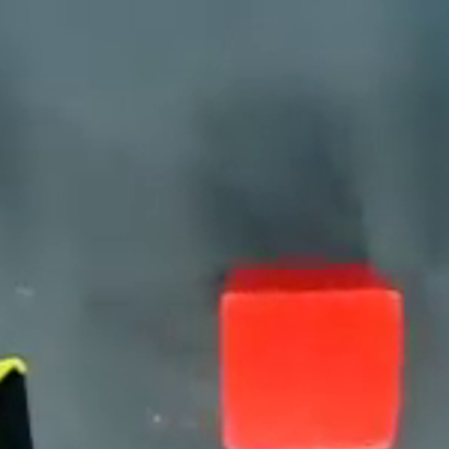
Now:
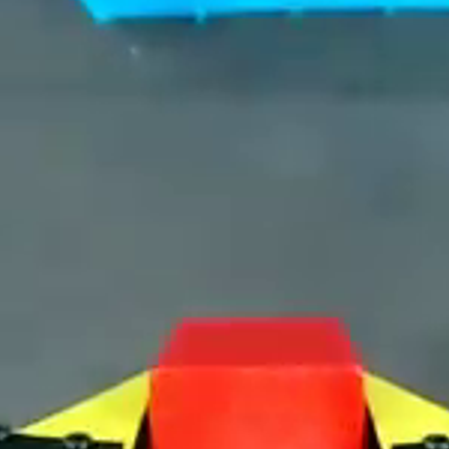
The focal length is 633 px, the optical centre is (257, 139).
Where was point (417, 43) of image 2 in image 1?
out of view
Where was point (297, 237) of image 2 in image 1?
[362, 154]
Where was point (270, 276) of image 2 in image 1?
[313, 215]
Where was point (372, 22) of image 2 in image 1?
out of view
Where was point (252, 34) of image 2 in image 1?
out of view
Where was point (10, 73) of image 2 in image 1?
out of view
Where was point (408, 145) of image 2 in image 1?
out of view
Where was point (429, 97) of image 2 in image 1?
out of view
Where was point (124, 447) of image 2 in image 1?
on the gripper
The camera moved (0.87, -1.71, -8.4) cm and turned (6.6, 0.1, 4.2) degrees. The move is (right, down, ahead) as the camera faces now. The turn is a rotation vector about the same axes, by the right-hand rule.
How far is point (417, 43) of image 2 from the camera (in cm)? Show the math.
Same point in image 1: out of view, so can't triangulate
Estimated depth ≈ 22.5 cm
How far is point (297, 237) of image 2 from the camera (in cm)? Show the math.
Same point in image 1: (362, 154)
Lens distortion: small
Corrected for the turn = (362, 154) rotated by (-6.6, -0.1, -4.2) degrees = (365, 220)
Parallax in x = 365 - 297 = 68 px
Pixels from centre = 365 - 257 = 108 px
Depth = (focal length × move right - pixels from centre × move ahead) / parallax = (633 × 0.87 - 108 × (-8.4)) / 68 = (550.71 - (-907.2)) / 68 = 1457.91 / 68 = 21.4 cm
